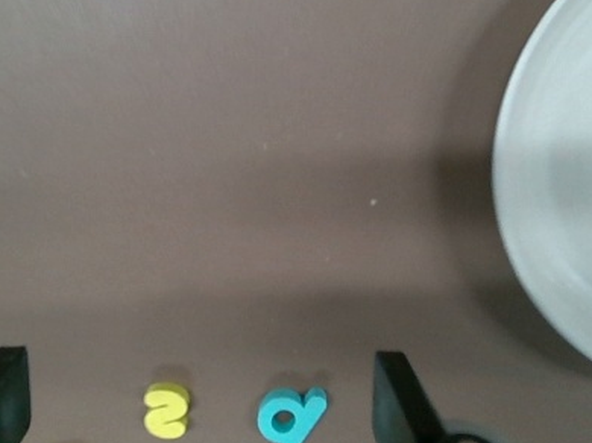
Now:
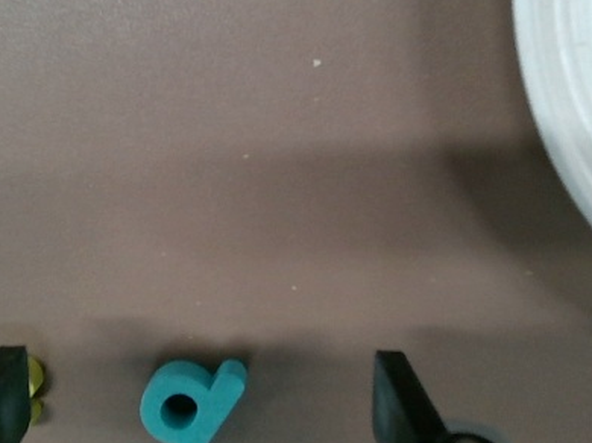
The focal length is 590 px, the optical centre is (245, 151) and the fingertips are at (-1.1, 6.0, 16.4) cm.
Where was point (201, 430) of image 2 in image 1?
[298, 433]
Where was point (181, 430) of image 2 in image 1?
[285, 433]
